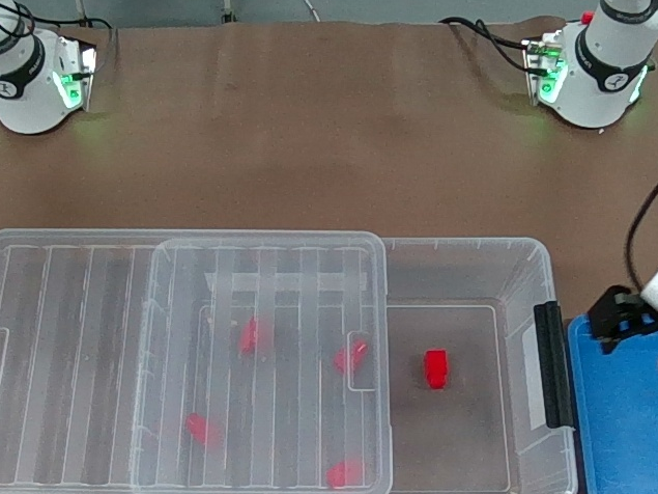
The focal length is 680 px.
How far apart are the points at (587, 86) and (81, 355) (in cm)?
97.4
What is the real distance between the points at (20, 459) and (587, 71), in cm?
110.7
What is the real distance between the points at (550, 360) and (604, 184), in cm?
48.5
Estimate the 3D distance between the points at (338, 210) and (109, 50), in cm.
58.0
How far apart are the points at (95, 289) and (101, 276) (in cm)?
2.0
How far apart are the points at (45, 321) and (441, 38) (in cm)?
95.6
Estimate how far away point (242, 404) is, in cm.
91.0
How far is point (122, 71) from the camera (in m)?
1.354
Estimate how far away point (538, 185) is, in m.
1.248
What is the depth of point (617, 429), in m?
1.082
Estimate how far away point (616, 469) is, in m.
1.059
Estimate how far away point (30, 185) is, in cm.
126.5
